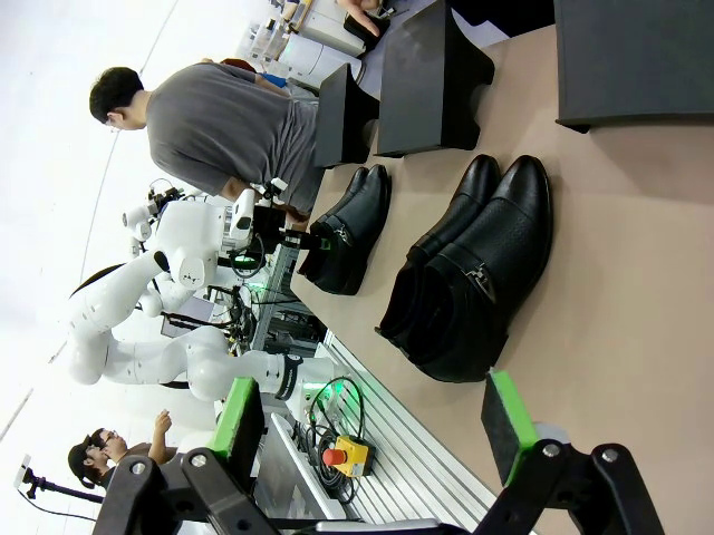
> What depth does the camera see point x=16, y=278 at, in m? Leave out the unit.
2.583
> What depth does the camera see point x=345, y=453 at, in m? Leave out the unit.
0.833
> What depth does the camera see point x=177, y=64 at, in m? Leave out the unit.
2.730
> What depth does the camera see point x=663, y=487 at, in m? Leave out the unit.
0.222
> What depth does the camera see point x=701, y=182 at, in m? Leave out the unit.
0.252
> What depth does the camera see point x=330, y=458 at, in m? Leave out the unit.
0.815
